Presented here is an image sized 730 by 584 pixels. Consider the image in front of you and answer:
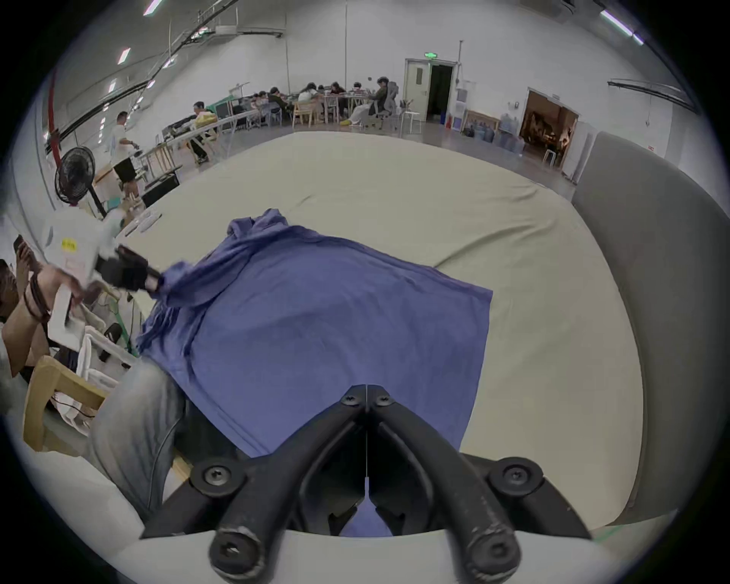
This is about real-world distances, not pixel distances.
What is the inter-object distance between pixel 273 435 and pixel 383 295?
259mm

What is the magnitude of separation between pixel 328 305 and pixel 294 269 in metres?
0.105

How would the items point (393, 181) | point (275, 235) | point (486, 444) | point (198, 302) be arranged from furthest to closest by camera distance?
point (393, 181), point (275, 235), point (198, 302), point (486, 444)

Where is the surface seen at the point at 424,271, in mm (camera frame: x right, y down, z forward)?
(107, -38, 382)

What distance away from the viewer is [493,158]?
3168 mm

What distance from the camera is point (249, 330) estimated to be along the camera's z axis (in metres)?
0.294

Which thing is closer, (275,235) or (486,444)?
(486,444)

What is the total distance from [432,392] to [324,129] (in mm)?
5092

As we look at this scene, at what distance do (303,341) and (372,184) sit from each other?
53.2 centimetres

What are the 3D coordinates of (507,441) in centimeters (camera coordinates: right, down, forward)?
(19.4, 20.2, 20.5)

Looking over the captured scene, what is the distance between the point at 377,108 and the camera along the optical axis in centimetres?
335.9

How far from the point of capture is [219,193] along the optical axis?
63.9 cm

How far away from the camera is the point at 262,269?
1.229ft

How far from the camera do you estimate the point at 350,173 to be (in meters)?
0.687

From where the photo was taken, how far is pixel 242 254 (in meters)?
0.387

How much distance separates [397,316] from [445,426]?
0.557 ft

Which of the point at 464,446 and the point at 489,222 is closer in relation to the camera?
the point at 464,446

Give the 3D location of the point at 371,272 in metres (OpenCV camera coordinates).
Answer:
(0.011, -0.034, 0.377)

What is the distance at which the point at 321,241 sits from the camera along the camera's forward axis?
428 mm

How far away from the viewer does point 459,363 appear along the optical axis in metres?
0.276

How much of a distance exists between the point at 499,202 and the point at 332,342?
27.67 inches

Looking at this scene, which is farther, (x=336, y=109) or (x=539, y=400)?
(x=336, y=109)

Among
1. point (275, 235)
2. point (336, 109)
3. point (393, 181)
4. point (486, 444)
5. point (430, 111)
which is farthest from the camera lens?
point (430, 111)
